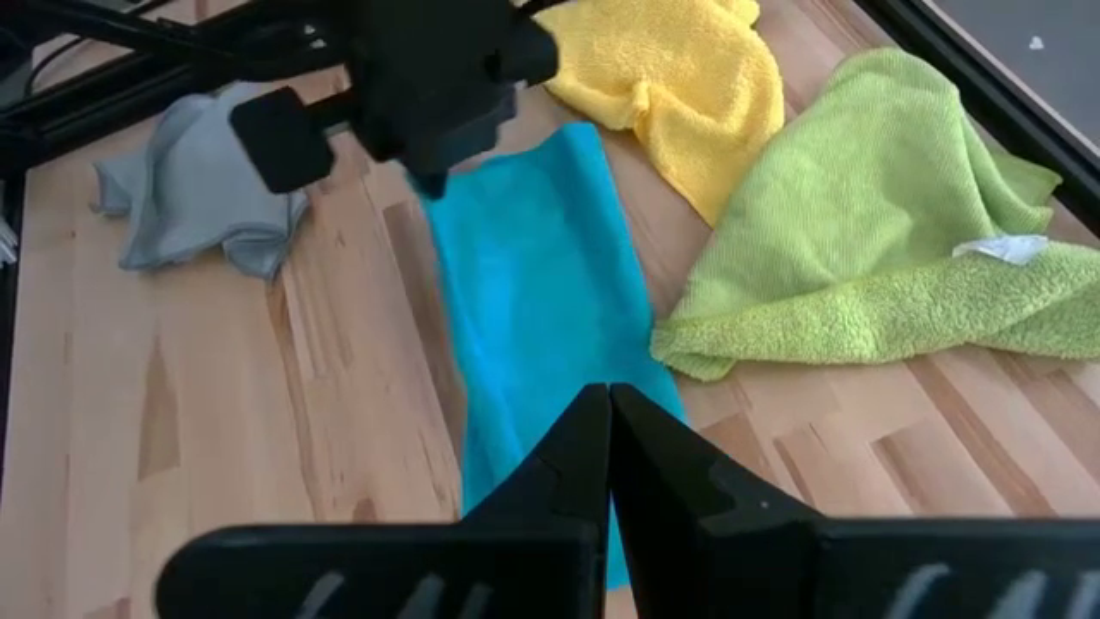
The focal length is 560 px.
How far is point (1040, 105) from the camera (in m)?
0.36
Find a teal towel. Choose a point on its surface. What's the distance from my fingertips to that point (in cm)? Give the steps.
Where the fingertips would meet: pixel (616, 407), depth ≈ 10.9 cm
Teal towel: pixel (540, 272), depth ≈ 38.4 cm
Forward = object depth - fingertip depth = 38.4 - 10.9 = 27.5 cm
Right of the fingertips ≈ -2.6 cm
Down from the fingertips ≈ -4.6 cm
Total distance = √(forward² + right² + down²) = √(27.5² + (-2.6)² + (-4.6)²) = 28.0 cm
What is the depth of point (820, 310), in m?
0.32
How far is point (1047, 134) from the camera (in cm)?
35.3
